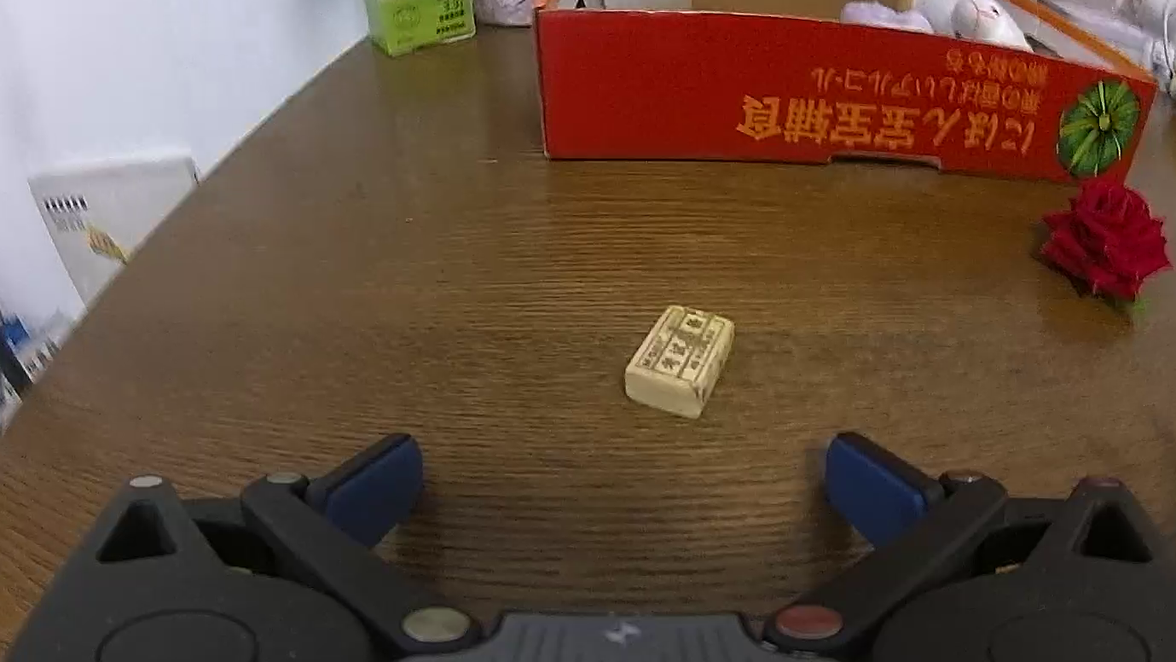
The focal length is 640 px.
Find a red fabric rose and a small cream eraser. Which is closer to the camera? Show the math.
Red fabric rose: at (1108, 242), depth ≈ 19.4 cm
Small cream eraser: at (672, 374), depth ≈ 16.7 cm
Depths: 16.7 < 19.4
Closer: small cream eraser
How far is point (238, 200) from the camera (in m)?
0.27
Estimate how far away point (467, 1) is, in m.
0.45
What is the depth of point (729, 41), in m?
0.25
